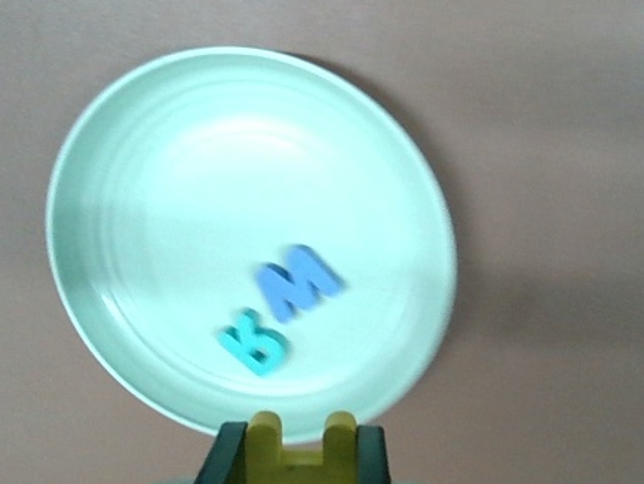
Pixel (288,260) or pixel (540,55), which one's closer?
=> Pixel (540,55).
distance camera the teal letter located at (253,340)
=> Approx. 30.5 centimetres.
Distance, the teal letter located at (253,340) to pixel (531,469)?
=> Approx. 17.0 centimetres.
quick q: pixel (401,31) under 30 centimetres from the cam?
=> Yes.
